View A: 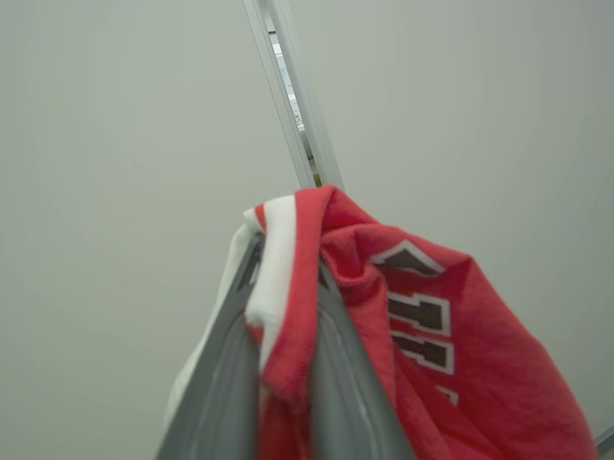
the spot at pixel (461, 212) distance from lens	0.666 m.
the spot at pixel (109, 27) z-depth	0.490 m.
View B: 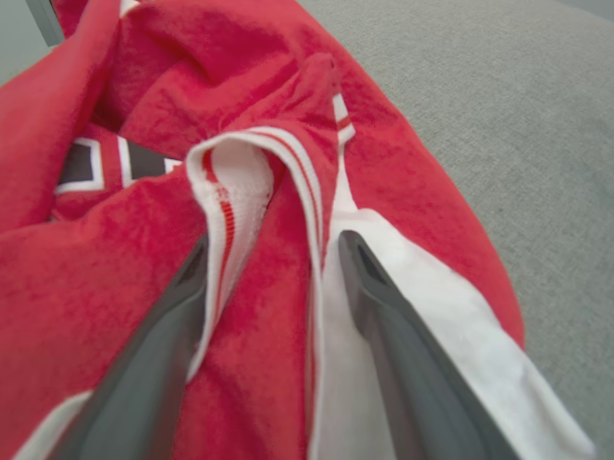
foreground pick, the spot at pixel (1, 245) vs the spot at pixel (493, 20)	The spot at pixel (1, 245).
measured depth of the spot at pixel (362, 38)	0.247 m.
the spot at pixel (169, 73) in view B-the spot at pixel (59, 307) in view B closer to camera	The spot at pixel (59, 307) in view B.
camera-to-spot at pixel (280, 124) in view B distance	0.099 m.
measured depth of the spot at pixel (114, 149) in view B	0.108 m.
